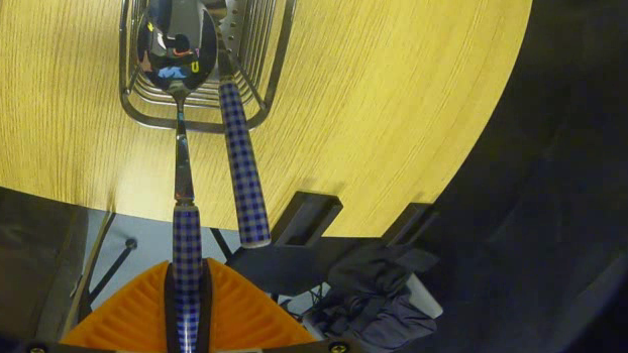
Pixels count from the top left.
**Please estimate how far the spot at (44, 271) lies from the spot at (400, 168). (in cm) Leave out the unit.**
45.2

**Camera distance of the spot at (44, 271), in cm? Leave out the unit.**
29.5

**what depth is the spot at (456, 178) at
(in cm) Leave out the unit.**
46.3

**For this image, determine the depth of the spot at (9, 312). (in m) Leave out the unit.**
0.213

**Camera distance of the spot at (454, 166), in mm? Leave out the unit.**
419

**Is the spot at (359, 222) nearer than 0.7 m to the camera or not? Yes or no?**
Yes.

